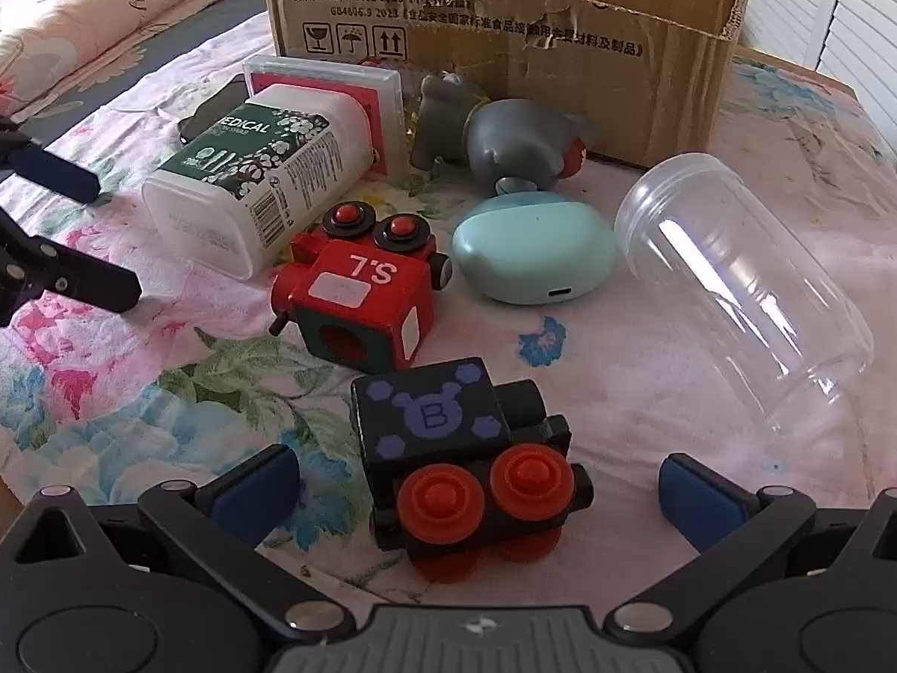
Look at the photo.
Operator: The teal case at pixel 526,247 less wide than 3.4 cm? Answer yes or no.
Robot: No.
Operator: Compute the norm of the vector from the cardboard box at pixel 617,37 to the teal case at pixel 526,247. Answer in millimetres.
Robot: They're about 108 mm apart.
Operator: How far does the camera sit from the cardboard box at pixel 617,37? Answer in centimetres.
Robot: It's 21.1 cm away.
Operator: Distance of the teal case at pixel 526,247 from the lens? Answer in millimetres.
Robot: Depth: 188 mm.
